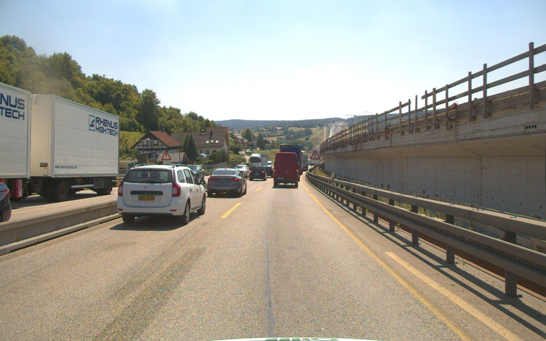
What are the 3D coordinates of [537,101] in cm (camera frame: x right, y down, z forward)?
(701, -171, 1240)

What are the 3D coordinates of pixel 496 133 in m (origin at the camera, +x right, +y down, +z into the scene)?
(7.01, -1.02, 14.66)

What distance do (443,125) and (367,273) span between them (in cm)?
1387

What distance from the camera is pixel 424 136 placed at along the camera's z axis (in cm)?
2156

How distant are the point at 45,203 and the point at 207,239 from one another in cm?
1146

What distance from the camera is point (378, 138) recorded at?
30.8 metres

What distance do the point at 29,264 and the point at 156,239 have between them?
112 inches

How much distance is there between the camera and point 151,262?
7.24 metres

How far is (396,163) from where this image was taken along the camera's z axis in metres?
30.7

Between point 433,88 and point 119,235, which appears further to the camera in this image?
point 433,88

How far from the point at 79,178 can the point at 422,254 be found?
17.7 metres

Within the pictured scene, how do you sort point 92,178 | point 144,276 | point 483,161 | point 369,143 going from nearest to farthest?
point 144,276 → point 483,161 → point 92,178 → point 369,143

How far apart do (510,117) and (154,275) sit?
1184 cm

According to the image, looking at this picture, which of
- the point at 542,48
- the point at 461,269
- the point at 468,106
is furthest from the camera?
the point at 468,106

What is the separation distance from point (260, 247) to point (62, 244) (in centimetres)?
386

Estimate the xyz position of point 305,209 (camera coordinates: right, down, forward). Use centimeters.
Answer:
(105, 149, 1715)

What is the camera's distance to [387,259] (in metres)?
7.85

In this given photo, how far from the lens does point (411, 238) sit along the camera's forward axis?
33.7 feet

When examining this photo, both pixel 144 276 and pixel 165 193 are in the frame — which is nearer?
pixel 144 276

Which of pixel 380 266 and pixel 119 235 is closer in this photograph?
pixel 380 266

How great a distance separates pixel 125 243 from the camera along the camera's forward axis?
9.07m

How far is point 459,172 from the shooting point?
66.2ft

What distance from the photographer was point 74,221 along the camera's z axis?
10.6 meters
